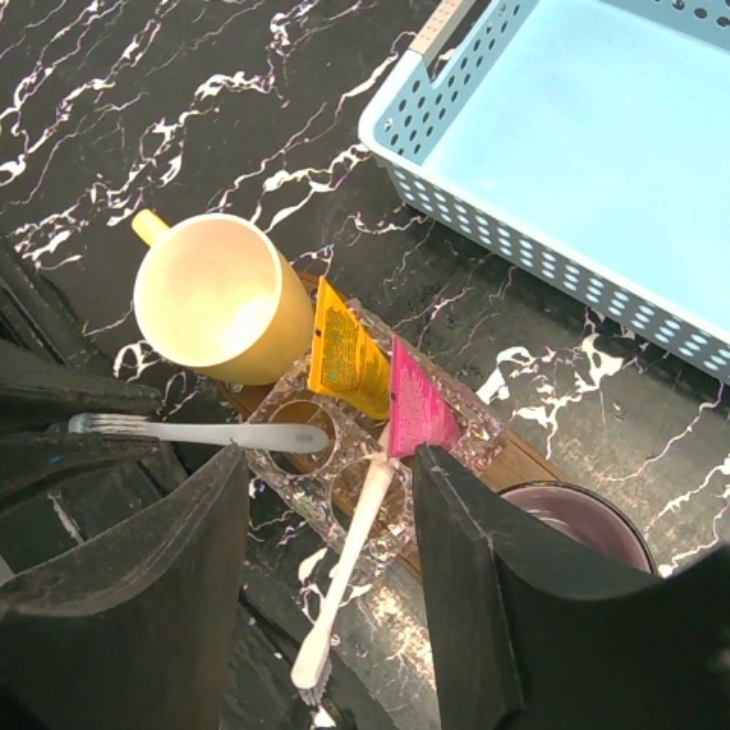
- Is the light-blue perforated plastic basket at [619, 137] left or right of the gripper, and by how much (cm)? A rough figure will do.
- right 19 cm
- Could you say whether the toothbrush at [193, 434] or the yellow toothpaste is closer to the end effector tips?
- the toothbrush
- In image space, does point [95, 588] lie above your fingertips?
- no
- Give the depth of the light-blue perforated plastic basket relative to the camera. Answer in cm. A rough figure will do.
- 43 cm
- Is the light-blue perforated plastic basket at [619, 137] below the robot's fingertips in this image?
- no
